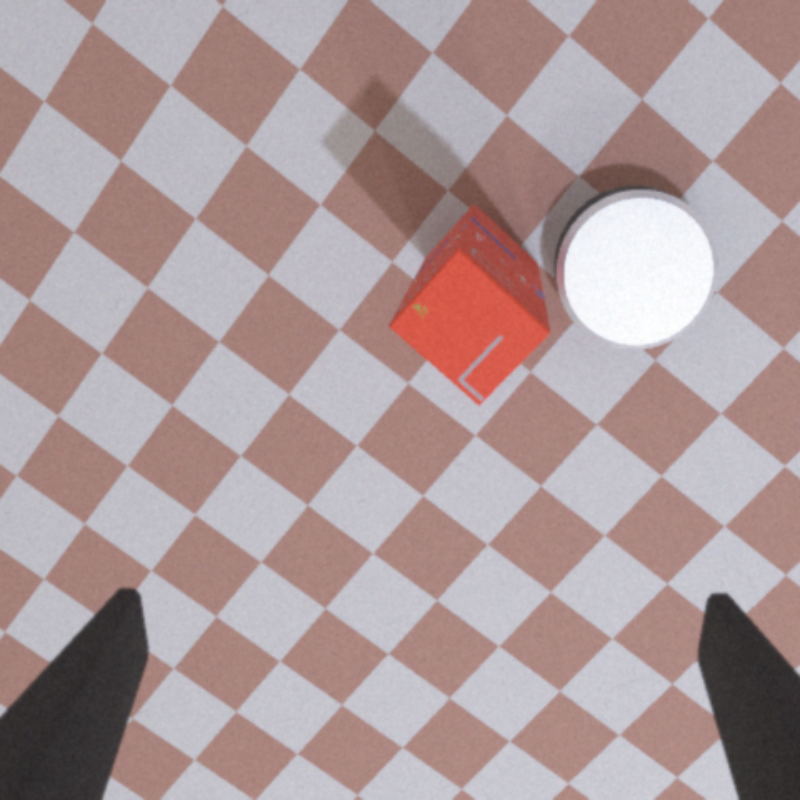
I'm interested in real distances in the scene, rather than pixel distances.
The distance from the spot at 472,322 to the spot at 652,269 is 16.4 cm.
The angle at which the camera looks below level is 72 degrees.
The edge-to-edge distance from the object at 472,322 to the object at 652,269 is 0.9 cm.
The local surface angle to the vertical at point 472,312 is 90 degrees.
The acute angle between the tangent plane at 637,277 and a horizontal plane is 0 degrees.
